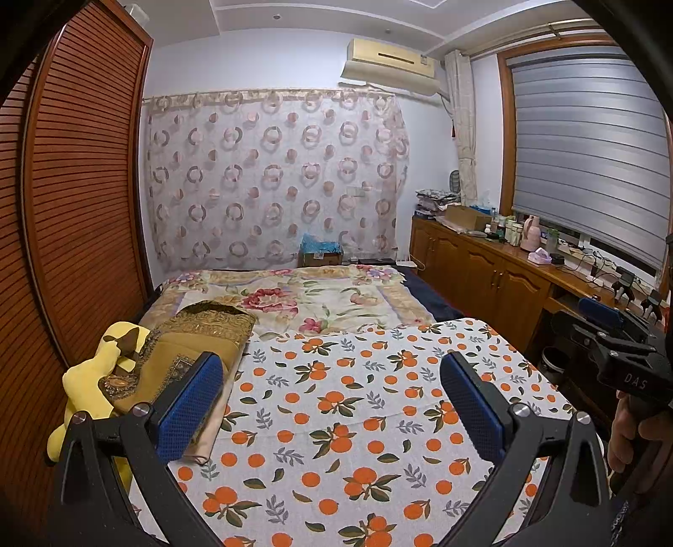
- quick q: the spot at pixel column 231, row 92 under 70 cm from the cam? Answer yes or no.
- no
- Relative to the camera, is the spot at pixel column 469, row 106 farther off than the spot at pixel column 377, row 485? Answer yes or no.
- yes
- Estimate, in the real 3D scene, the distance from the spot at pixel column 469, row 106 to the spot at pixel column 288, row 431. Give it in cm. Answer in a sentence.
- As the crow flies, the spot at pixel column 469, row 106 to the spot at pixel column 288, row 431 is 252 cm.
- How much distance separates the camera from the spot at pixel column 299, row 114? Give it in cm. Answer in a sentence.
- The spot at pixel column 299, row 114 has a depth from the camera of 177 cm.
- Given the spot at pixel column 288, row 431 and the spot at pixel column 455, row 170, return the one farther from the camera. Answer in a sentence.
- Out of the spot at pixel column 288, row 431 and the spot at pixel column 455, row 170, the one further from the camera is the spot at pixel column 455, row 170.
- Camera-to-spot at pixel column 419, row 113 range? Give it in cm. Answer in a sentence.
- Along the camera's viewing axis, the spot at pixel column 419, row 113 is 194 cm out.
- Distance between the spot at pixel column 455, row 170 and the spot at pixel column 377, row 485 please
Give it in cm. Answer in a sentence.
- Going straight from the spot at pixel column 455, row 170 to the spot at pixel column 377, row 485 covers 263 cm.
